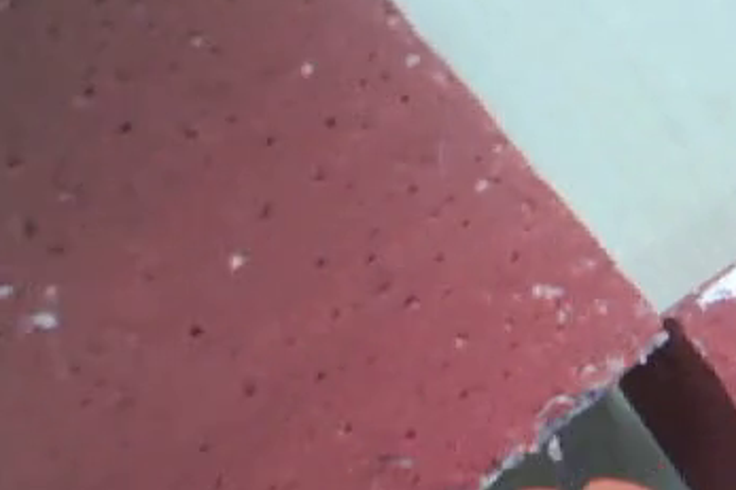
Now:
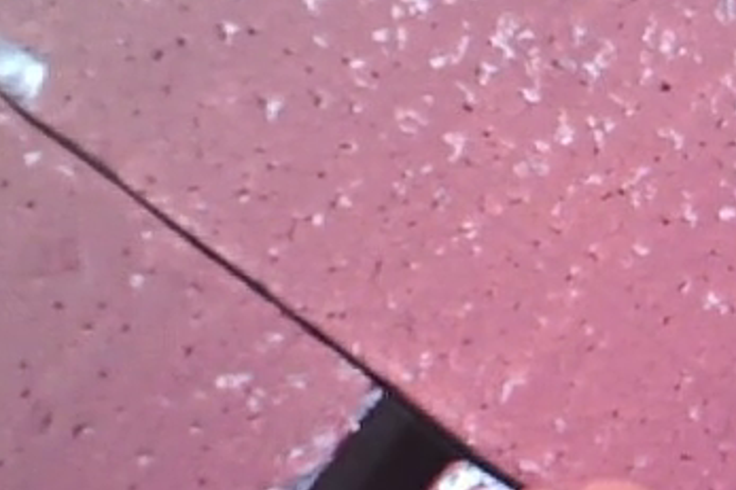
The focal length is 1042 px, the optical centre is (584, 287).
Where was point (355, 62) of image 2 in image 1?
out of view
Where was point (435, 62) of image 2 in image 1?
out of view
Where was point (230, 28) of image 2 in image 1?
out of view
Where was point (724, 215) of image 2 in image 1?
out of view
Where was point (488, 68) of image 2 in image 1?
out of view
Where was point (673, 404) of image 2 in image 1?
out of view
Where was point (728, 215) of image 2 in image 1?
out of view
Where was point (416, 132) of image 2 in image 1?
out of view
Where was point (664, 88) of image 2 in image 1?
out of view
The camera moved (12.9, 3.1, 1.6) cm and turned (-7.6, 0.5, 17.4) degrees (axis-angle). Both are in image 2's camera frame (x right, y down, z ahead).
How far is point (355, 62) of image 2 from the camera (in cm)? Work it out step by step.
In image 1: out of view, so can't triangulate
Estimated depth ~ 16.8 cm
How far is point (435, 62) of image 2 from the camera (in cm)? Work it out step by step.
In image 1: out of view, so can't triangulate
Estimated depth ~ 17.1 cm
